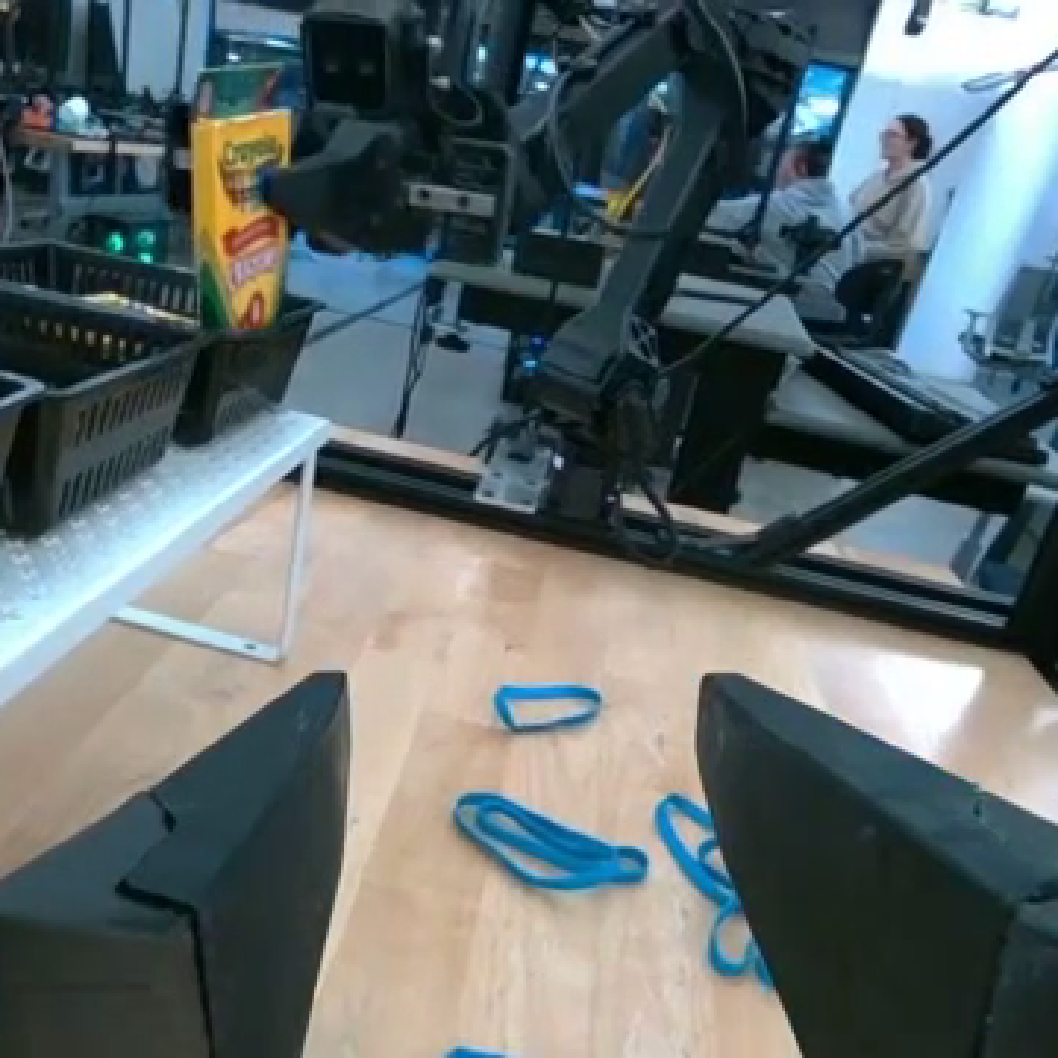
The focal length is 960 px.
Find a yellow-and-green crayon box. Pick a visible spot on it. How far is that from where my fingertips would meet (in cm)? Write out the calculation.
Where the fingertips would meet: pixel (528, 705), depth ≈ 11.0 cm
Yellow-and-green crayon box: pixel (239, 145), depth ≈ 37.9 cm
Ahead = object depth − fingertip depth = 37.9 − 11.0 = 26.9 cm
Right of the fingertips ≈ -9.0 cm
Down from the fingertips ≈ -17.6 cm
Total distance = √(ahead² + right² + down²) = √(26.9² + (-9.0)² + (-17.6)²) = 33.4 cm
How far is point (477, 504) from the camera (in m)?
0.76
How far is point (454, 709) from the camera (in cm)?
50.8
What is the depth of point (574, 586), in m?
0.69
